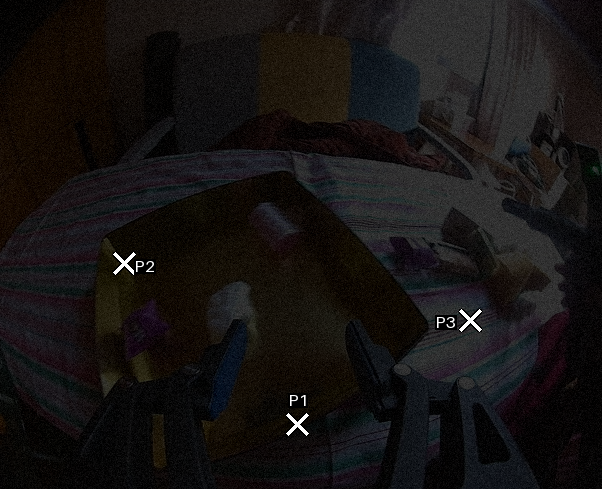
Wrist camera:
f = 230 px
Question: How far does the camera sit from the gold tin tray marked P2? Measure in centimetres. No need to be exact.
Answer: Around 26 cm.

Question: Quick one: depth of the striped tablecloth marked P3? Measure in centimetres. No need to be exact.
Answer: Around 23 cm.

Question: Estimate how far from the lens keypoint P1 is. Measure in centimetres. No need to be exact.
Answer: Around 13 cm.

